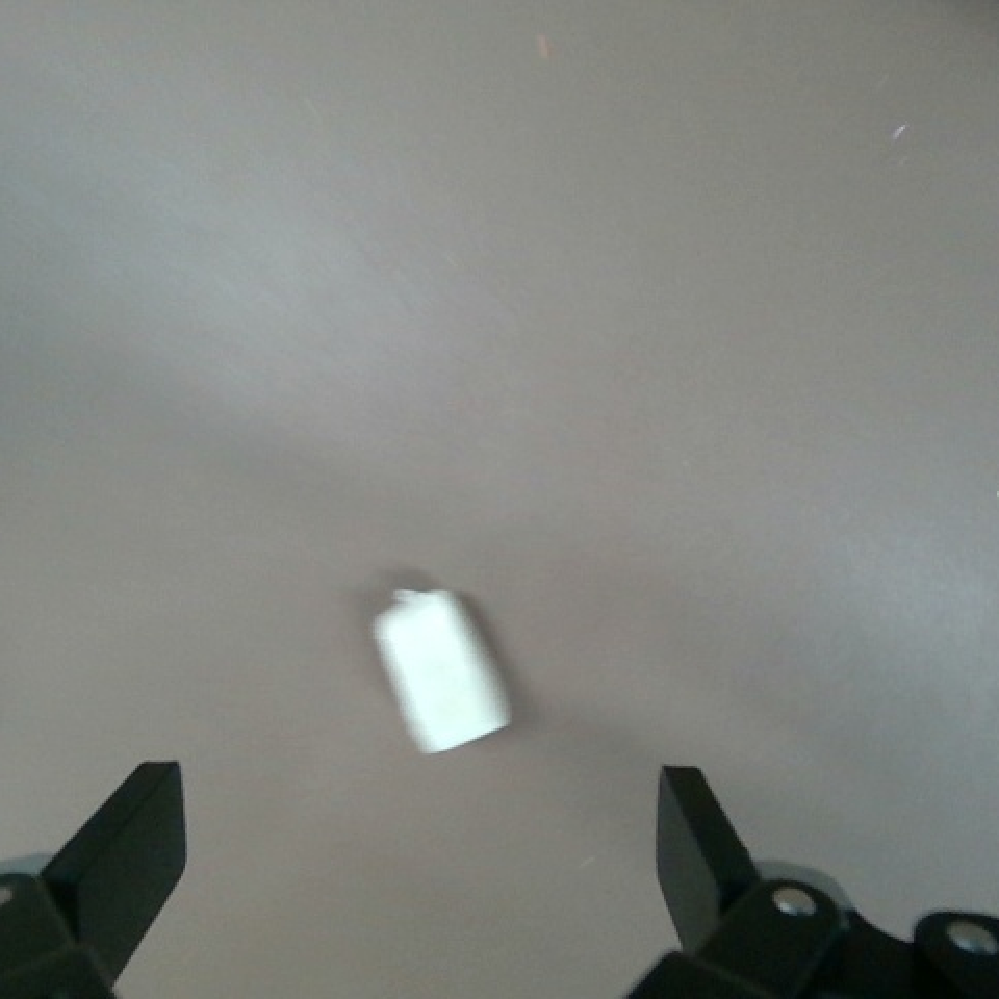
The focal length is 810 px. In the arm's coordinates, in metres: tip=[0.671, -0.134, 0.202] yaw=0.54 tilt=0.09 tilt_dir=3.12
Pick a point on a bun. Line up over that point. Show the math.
Bun: pixel (444, 671)
Going straight down, the gripper lands at: (482, 627)
Offset right in the picture ≈ -0.017 m
Offset up in the picture ≈ -0.019 m
Picture right, in the arm's axes = (cos(yaw), sin(yaw)) = (cos(0.54), sin(0.54)) = (0.858, 0.514)
Picture up, in the arm's axes = (-sin(yaw), cos(yaw)) = (-0.514, 0.858)
Move = offset right × picture right + offset up × picture up = -0.017 × (0.858, 0.514) + (-0.019) × (-0.514, 0.858) = (-0.005, -0.025) m
Target = tip + move = (0.671, -0.134) + (-0.005, -0.025) = (0.666, -0.159) m
Distance to move = √((-0.005)² + (-0.025)²) = 0.025 m
Lined up before the move (within 0.02 m)? 0.025 ≥ 0.02, so no
